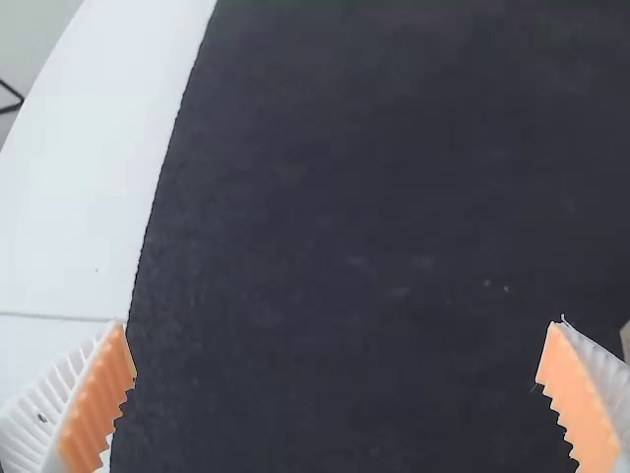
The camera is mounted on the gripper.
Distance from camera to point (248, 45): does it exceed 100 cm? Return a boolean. False
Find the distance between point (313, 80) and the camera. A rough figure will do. In camera coordinates, point (313, 80) has a depth of 55 cm.
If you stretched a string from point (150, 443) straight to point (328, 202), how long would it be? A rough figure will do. Between point (150, 443) and point (328, 202), the distance is 25 cm.
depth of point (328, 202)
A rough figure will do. Looking through the camera, point (328, 202) is about 46 cm away.
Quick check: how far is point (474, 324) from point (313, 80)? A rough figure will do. distance from point (474, 324) to point (313, 80) is roughly 31 cm
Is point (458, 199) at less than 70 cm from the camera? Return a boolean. True
